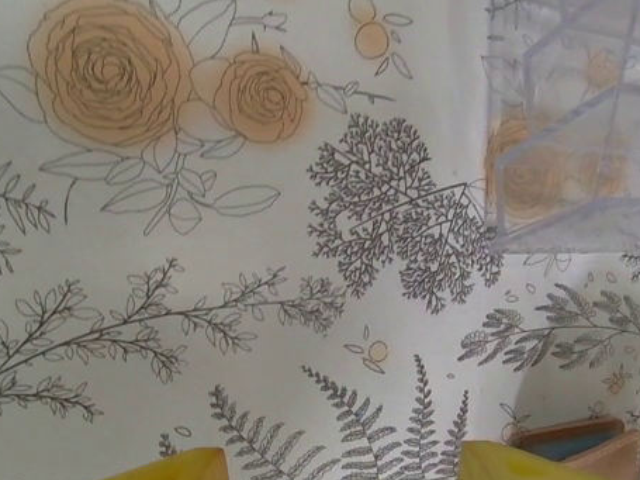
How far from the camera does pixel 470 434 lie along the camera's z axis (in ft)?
0.671

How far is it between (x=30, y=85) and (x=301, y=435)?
127mm

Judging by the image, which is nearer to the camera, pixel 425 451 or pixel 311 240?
pixel 311 240

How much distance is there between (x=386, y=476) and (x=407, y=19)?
6.19 inches

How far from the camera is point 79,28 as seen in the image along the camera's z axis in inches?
5.67

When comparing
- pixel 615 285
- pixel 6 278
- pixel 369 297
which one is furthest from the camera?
pixel 615 285

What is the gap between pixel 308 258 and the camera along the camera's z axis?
0.569ft

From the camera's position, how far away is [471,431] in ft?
0.672

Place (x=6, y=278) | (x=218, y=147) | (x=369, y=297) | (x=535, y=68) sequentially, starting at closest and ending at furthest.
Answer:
1. (x=6, y=278)
2. (x=218, y=147)
3. (x=369, y=297)
4. (x=535, y=68)

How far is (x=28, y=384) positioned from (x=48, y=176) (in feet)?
0.178

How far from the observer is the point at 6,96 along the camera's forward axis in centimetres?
13.8

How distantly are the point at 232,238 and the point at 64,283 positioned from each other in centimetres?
4.7

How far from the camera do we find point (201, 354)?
0.160m

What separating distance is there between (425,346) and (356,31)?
10.9cm

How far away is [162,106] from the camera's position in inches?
6.04

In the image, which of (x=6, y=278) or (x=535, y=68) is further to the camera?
(x=535, y=68)

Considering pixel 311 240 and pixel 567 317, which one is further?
pixel 567 317

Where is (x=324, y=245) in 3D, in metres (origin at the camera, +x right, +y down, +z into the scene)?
(0.001, 0.002, 0.176)

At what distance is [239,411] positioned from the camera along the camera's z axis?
16.6cm

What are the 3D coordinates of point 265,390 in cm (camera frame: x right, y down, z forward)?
(-1.7, 4.7, 16.9)

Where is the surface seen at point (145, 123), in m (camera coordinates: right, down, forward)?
(-0.047, -0.031, 0.151)

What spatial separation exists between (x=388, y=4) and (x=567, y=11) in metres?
0.082

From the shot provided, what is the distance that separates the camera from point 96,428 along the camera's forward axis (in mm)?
149
